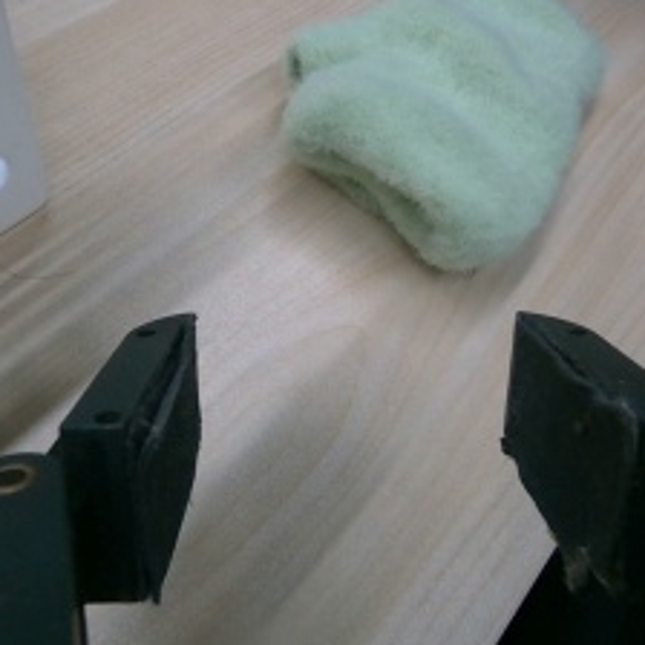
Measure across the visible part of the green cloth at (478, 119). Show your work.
Actual size ≈ 7.6 cm
Edges: (350, 17), (557, 183)
Size in the image = √((557 - 350)² + (183 - 17)²) = 265 px
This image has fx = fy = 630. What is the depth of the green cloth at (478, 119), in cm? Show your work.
Distance = focal length · actual size / size in the image = 630 · 7.6 / 265 = 18.1 cm
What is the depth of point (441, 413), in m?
0.144
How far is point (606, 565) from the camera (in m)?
0.072
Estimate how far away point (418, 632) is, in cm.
12.1
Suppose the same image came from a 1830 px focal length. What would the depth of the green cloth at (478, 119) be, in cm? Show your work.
Distance = focal length · actual size / size in the image = 1830 · 7.6 / 265 = 52.5 cm
